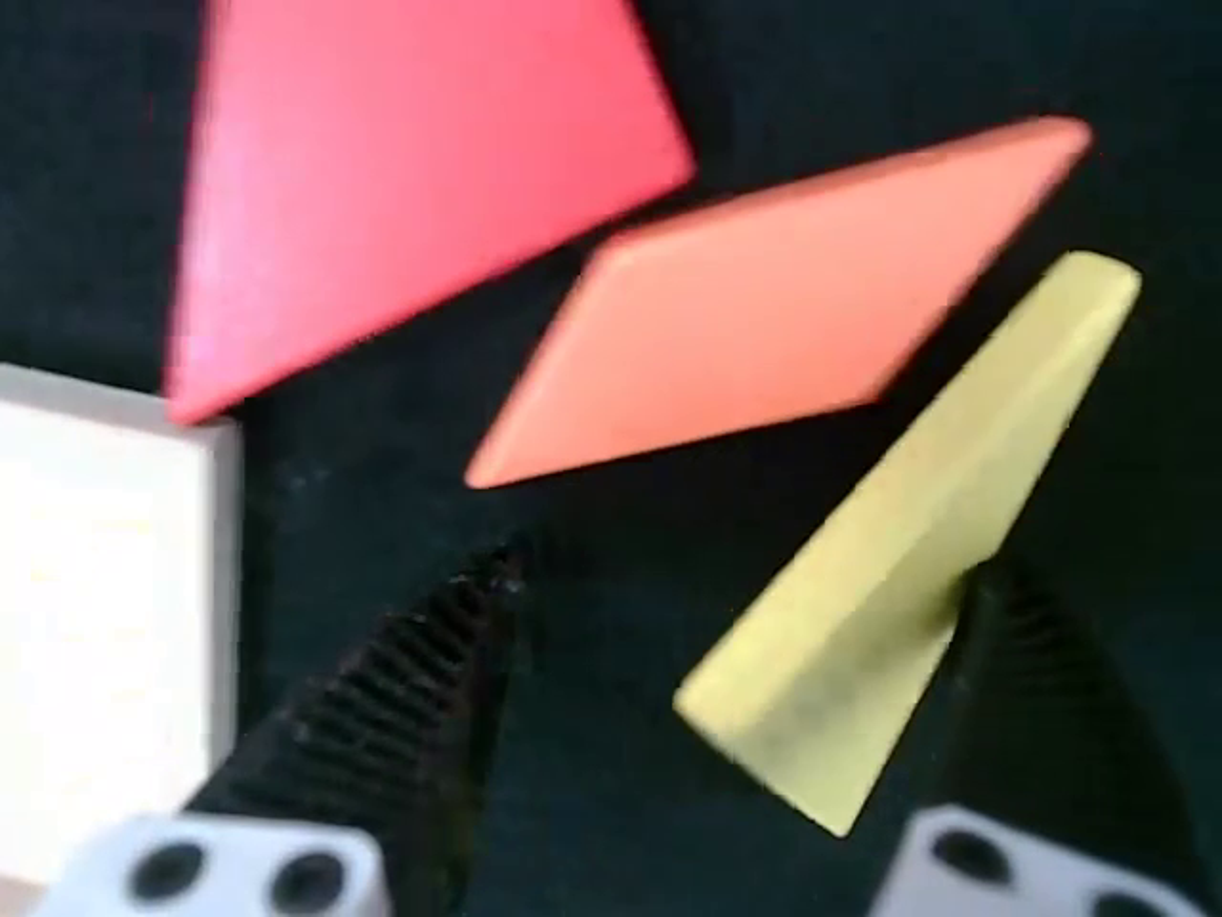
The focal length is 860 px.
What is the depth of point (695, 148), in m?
0.095
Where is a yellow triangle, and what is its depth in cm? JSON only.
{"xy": [909, 554], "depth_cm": 9.5}
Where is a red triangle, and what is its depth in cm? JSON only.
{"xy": [403, 172], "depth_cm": 9.0}
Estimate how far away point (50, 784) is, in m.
0.145
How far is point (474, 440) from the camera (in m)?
0.113
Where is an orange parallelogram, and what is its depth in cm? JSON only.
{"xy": [783, 298], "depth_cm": 9.5}
